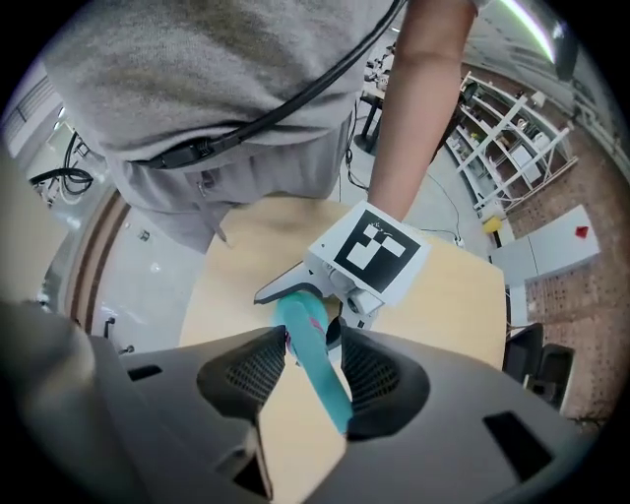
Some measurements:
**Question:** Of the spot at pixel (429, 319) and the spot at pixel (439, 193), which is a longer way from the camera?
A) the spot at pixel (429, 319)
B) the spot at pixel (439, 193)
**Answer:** B) the spot at pixel (439, 193)

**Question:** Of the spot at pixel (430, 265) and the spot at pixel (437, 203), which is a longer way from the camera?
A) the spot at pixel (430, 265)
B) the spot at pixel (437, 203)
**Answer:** B) the spot at pixel (437, 203)

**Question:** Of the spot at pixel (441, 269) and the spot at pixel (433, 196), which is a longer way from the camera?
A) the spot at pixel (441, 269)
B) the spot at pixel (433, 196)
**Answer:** B) the spot at pixel (433, 196)

